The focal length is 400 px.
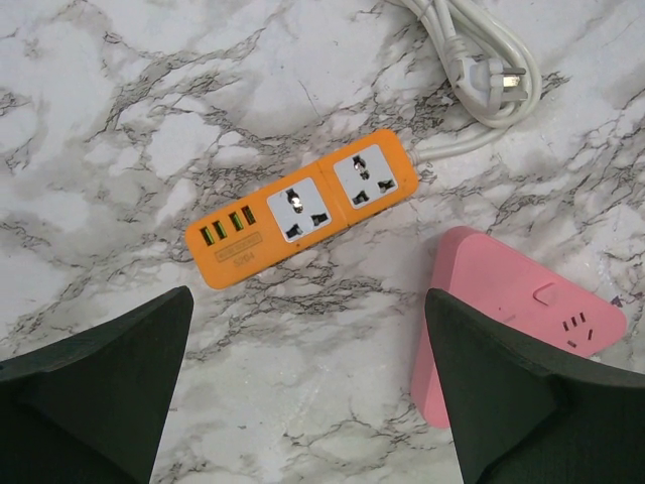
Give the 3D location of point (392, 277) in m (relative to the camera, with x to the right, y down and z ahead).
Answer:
(0.050, 0.023, 0.295)

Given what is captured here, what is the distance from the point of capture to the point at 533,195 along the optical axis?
293 millimetres

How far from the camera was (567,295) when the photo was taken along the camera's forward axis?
25.5 cm

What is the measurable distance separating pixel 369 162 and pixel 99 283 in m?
0.221

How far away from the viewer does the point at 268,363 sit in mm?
297

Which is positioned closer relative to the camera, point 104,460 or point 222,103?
point 104,460

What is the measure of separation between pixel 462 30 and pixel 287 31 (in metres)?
0.127

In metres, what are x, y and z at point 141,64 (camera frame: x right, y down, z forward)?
(-0.140, -0.138, 0.296)

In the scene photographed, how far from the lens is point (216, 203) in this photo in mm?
296

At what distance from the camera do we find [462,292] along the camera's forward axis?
250mm

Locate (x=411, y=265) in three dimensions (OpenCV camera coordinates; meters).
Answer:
(0.064, 0.014, 0.295)

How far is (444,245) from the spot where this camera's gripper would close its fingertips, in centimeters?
14.3

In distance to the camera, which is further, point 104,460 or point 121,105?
point 121,105

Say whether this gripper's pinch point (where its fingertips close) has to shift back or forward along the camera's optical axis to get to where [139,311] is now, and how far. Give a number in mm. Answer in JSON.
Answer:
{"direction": "back", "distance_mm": 30}

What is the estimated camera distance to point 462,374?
0.364ft

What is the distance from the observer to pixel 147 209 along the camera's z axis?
0.297 m

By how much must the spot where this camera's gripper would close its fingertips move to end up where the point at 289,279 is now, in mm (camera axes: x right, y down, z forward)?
(-20, 6, 147)

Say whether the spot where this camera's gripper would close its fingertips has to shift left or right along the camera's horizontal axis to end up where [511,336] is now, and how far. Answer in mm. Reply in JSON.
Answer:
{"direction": "right", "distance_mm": 52}

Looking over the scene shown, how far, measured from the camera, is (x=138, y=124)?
29.7 cm

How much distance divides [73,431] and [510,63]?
30.1cm

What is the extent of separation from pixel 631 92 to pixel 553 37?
71 mm

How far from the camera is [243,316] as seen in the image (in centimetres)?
29.7

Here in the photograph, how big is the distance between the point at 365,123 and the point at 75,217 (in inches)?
9.09

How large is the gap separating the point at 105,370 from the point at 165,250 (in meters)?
0.219

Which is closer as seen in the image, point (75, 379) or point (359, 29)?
point (75, 379)
